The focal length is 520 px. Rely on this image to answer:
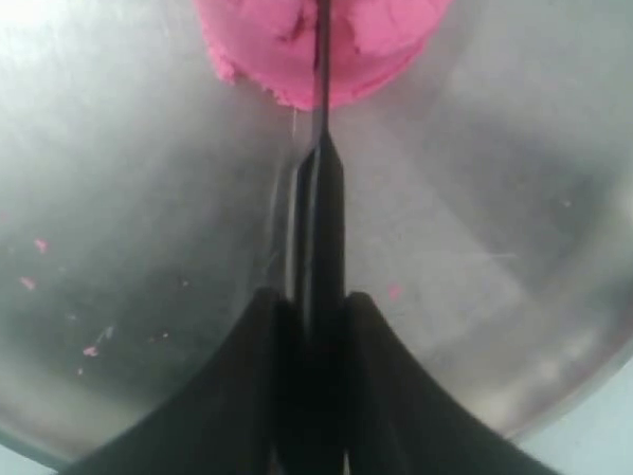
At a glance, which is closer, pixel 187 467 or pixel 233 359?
pixel 187 467

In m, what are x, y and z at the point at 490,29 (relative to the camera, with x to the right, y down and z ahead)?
(0.047, -0.056, 0.139)

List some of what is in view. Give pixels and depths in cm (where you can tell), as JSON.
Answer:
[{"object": "pink dough", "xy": [267, 41]}, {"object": "black knife", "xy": [324, 159], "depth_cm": 10.5}, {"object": "plate", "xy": [531, 253], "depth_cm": 14.6}]

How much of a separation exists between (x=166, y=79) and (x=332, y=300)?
0.072 metres

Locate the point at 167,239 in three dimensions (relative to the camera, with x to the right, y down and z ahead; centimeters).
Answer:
(-3.8, 0.0, 13.4)

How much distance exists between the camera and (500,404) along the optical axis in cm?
14.5

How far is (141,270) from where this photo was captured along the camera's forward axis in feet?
0.439

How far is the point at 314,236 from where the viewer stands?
104 millimetres

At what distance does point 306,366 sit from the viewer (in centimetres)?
10.2

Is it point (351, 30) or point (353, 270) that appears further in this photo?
point (353, 270)

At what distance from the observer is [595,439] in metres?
0.153

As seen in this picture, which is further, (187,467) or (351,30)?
(351,30)

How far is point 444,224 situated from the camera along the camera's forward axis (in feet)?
0.468

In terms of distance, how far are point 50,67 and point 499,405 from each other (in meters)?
0.145

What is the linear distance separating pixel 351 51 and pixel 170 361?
0.288 ft

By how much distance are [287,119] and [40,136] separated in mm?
61

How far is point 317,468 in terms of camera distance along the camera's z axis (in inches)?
3.95

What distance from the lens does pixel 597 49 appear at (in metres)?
0.143
